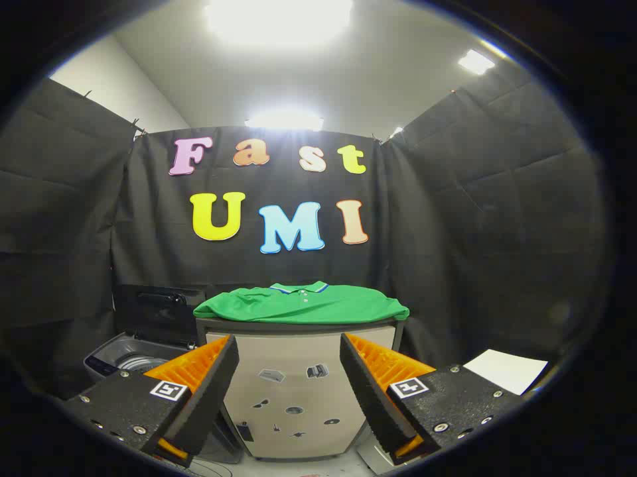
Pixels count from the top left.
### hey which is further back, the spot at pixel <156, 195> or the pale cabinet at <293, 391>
spot at pixel <156, 195>

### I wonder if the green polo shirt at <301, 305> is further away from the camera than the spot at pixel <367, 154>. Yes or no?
No.

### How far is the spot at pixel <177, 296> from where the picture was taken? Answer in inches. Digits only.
20.7

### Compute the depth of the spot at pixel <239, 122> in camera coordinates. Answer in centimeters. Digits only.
264.7

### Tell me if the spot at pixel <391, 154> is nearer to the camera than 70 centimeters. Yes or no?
No.

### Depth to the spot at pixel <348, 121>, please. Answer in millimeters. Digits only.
2806

